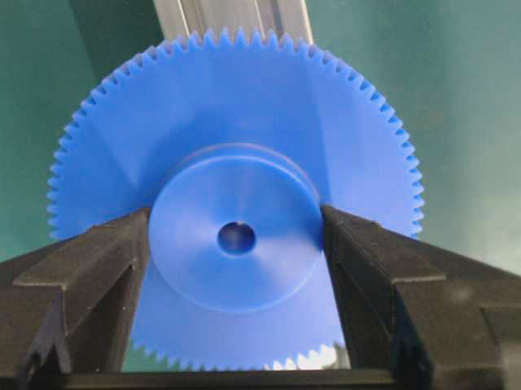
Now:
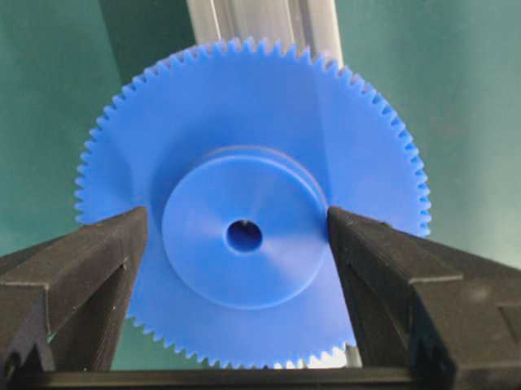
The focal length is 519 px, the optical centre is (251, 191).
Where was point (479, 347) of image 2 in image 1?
on the gripper
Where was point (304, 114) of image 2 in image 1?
[258, 110]
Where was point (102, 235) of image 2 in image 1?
on the gripper
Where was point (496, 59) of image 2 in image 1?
[481, 46]
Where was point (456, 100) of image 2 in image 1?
[440, 90]
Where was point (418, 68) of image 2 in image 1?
[398, 58]
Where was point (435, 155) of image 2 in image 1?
[420, 148]
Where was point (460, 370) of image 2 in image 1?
on the gripper
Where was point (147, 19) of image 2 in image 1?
[119, 17]
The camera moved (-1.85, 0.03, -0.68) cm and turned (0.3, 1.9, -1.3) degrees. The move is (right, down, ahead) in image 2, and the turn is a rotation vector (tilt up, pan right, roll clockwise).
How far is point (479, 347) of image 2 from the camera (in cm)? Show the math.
Same point in image 1: it moves with the camera, so can't triangulate
Estimated depth: about 8.1 cm
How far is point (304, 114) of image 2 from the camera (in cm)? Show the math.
Same point in image 1: (258, 110)
Lens distortion: small
Corrected for the turn = (258, 110) rotated by (-0.3, -1.9, 1.3) degrees = (243, 113)
Disparity in x = 243 - 304 = -61 px
Pixels from centre = 243 - 251 = -8 px
Depth = (focal length * move right - pixels from centre * move ahead) / disparity = (519 * (-1.85) - (-8) * (-0.68)) / (-61) = (-960.15 - 5.44) / (-61) = -965.59 / (-61) = 15.8 cm
